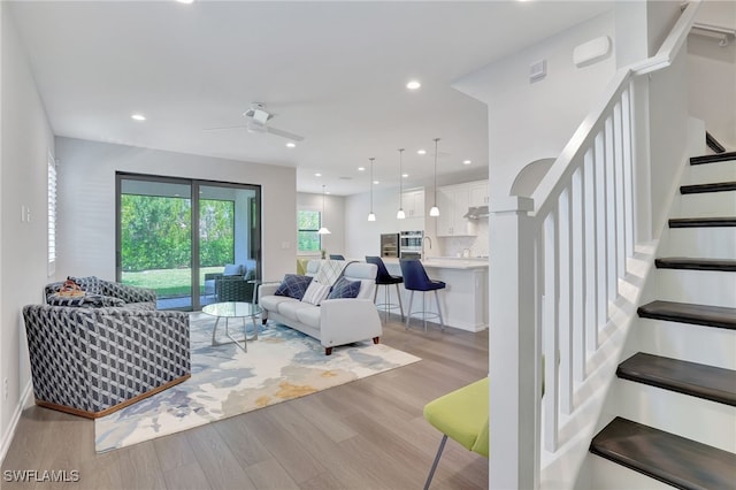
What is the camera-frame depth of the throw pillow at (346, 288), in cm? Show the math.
Opposite edges: (331, 288), (360, 288)
Physical size parallel to the image plane ≈ 33.7 cm
Apparent size = 360 - 331 = 29 px
Focal length ≈ 360 px
Depth = focal length × physical size / apparent size = 360 × 33.7 / 29 = 418.3 cm
